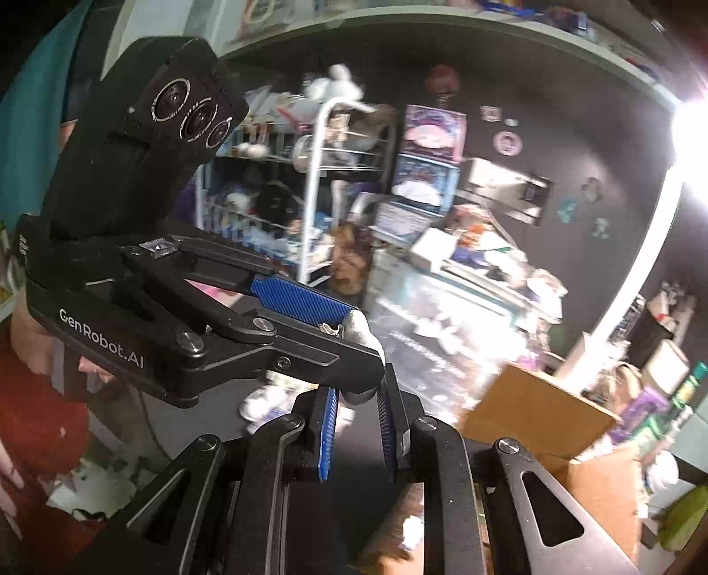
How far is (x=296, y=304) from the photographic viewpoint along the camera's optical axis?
139 mm

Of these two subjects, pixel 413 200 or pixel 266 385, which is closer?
pixel 266 385

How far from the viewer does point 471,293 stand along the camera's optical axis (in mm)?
383

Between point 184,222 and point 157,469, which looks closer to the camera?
point 157,469

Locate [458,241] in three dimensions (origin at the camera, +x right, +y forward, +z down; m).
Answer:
(0.168, 0.406, -0.096)

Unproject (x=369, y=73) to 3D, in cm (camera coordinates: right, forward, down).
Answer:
(3.7, 46.6, -53.0)

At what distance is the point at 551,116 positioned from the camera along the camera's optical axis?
0.319m

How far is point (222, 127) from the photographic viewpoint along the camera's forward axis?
9.8 cm

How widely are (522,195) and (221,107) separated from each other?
0.534 metres

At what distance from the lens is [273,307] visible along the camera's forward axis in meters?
0.140

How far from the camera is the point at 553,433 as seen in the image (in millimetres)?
169

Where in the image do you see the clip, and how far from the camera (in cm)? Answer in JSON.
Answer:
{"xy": [361, 331], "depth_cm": 13.0}

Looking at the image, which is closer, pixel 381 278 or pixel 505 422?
pixel 505 422

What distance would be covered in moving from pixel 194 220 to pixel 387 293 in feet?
1.811

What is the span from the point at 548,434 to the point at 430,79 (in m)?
0.540

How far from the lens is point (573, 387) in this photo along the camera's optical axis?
0.327 m

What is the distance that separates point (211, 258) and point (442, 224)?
1.263 feet

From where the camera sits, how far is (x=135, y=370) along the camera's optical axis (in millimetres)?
43
